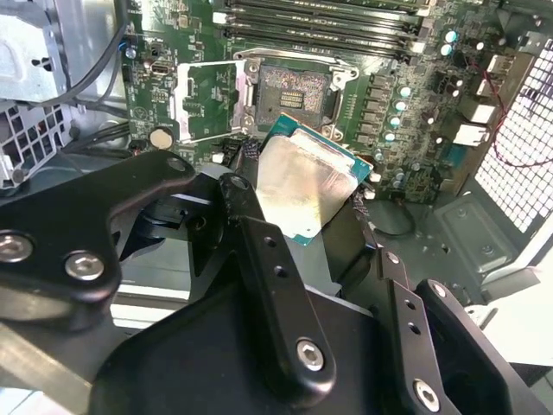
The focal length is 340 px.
Q: How far into the scene is point [297, 151], counting from the camera? I need it in cm. Round it. Write numbers in words.
A: Thirteen centimetres.
Q: How far into the scene is point [449, 337], counting from the camera? I need it in cm. Round it. Write numbers in words.
A: Ten centimetres.
Q: How far into the scene is point [119, 82], counting from the camera? I need it in cm. Round it. Write numbers in words.
A: Thirty centimetres.
Q: How far into the scene is point [15, 40], counting from the camera? I need it in cm. Round it. Write numbers in words.
A: Twenty centimetres.
Q: How far into the scene is point [284, 328], counting from the camera? I need it in cm. Round it. Write numbers in words.
A: Six centimetres.
Q: How far into the scene is point [444, 368], counting from the camera? I need it in cm. Round it. Write numbers in words.
A: Ten centimetres.
Q: Along the viewing direction, how far away is point [479, 274]? I need it in cm. Round it. Write numbers in words.
A: Twenty-four centimetres.
Q: I'd like to know the distance between point [449, 337] and point [479, 274]. I need it in cm. Round it. Write numbers in words.
A: Seventeen centimetres.
